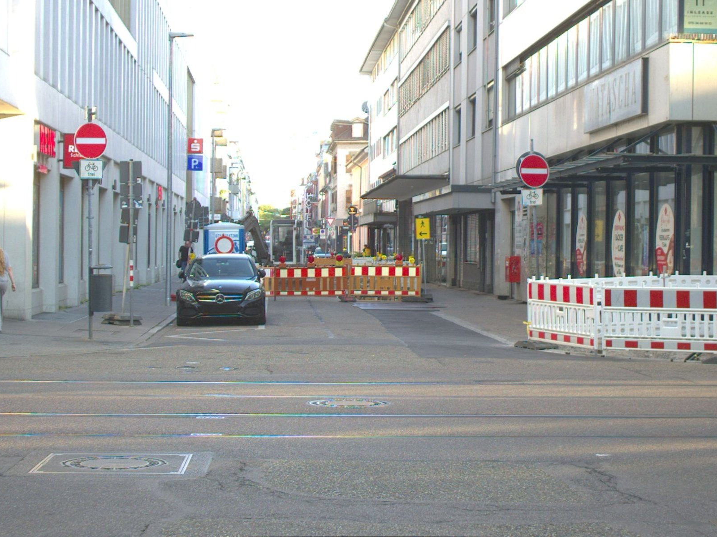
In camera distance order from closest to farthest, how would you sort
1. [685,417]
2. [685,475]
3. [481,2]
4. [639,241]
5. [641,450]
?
[685,475] → [641,450] → [685,417] → [639,241] → [481,2]

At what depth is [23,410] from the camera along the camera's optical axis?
1462cm

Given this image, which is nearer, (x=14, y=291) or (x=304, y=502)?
(x=304, y=502)

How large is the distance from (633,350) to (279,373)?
5841 millimetres

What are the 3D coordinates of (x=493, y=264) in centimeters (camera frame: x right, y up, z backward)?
(440, 14, -5023)

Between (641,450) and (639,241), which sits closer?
(641,450)

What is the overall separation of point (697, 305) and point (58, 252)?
15563 millimetres

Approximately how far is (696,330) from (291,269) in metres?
21.6

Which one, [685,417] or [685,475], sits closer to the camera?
[685,475]

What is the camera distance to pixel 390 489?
10.0m

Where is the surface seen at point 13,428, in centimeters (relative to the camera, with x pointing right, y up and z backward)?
(-297, -137, -1320)

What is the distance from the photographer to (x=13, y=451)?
11.6m

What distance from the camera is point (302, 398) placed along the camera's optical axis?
16.0 metres

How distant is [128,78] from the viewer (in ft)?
147

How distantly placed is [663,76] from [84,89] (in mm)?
13961

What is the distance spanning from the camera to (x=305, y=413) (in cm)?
1453

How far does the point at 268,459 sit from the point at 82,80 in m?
24.8

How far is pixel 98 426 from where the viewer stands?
529 inches

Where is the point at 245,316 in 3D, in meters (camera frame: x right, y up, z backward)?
(-2.23, -0.93, -30.27)

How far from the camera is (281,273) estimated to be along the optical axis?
45.4 m

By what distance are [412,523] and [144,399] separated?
7.45 meters

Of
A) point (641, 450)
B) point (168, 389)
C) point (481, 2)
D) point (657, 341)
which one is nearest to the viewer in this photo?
point (641, 450)

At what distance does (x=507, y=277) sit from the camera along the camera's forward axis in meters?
46.6
